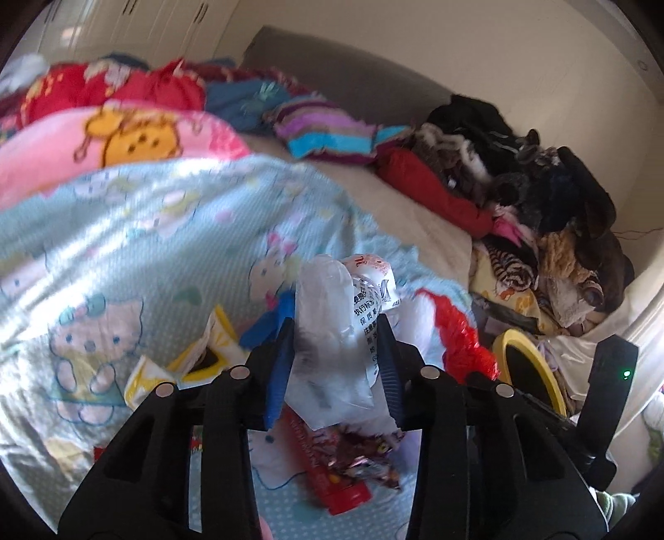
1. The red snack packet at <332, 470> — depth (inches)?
5.1
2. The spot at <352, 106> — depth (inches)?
54.8
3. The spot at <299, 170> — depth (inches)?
23.6
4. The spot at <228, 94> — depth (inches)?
23.6
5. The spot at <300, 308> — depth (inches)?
4.6
